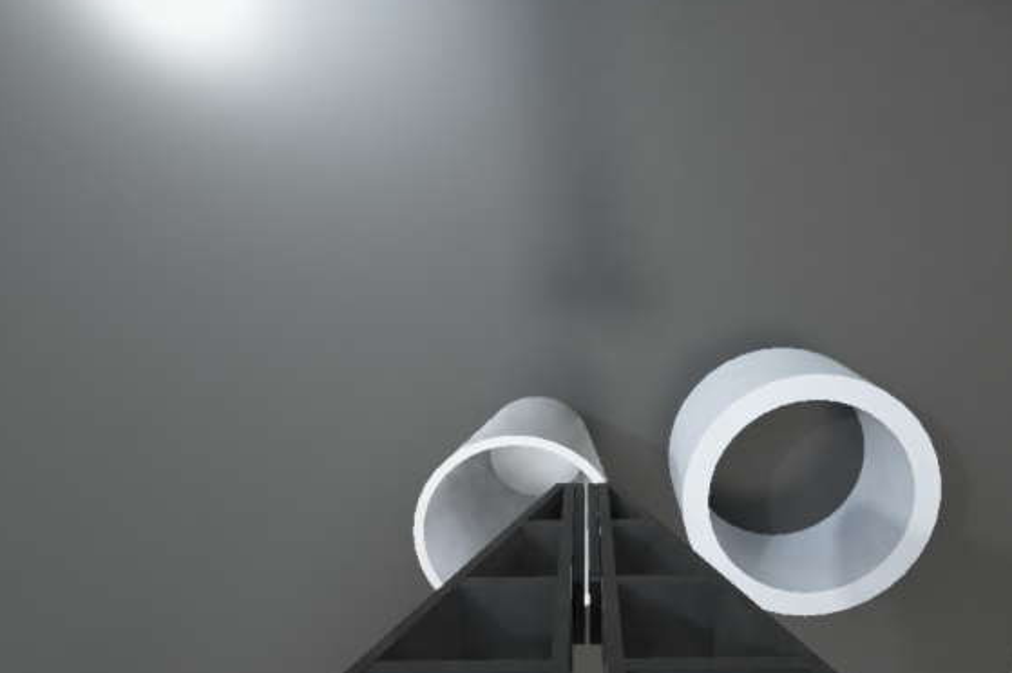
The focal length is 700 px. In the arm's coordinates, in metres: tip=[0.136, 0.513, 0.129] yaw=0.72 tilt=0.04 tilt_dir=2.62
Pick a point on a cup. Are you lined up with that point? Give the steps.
Cup: at (502, 482)
Spot straight below the gripper: (589, 352)
Offset right in the picture ≈ -0.037 m
Offset up in the picture ≈ -0.056 m
Picture right, in the arm's axes = (cos(yaw), sin(yaw)) = (cos(0.72), sin(0.72)) = (0.752, 0.659)
Picture up, in the arm's axes = (-sin(yaw), cos(yaw)) = (-0.659, 0.752)
Move = offset right × picture right + offset up × picture up = -0.037 × (0.752, 0.659) + (-0.056) × (-0.659, 0.752) = (0.009, -0.066) m
New position = tip + move = (0.136, 0.513) + (0.009, -0.066) = (0.145, 0.447) m
Length of the move = √(0.009² + (-0.066)²) = 0.067 m
Lined up (within 0.02 m)? 0.067 ≥ 0.02, so no
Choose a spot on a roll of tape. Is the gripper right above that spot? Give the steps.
Roll of tape: at (839, 541)
Spot straight below the gripper: (589, 352)
Offset right in the picture ≈ 0.104 m
Offset up in the picture ≈ -0.077 m
Picture right, in the arm's axes = (cos(yaw), sin(yaw)) = (cos(0.72), sin(0.72)) = (0.752, 0.659)
Picture up, in the arm's axes = (-sin(yaw), cos(yaw)) = (-0.659, 0.752)
Move = offset right × picture right + offset up × picture up = 0.104 × (0.752, 0.659) + (-0.077) × (-0.659, 0.752) = (0.129, 0.011) m
New position = tip + move = (0.136, 0.513) + (0.129, 0.011) = (0.265, 0.524) m
Length of the move = √(0.129² + 0.011²) = 0.129 m
Lined up (within 0.02 m)? 0.129 ≥ 0.02, so no
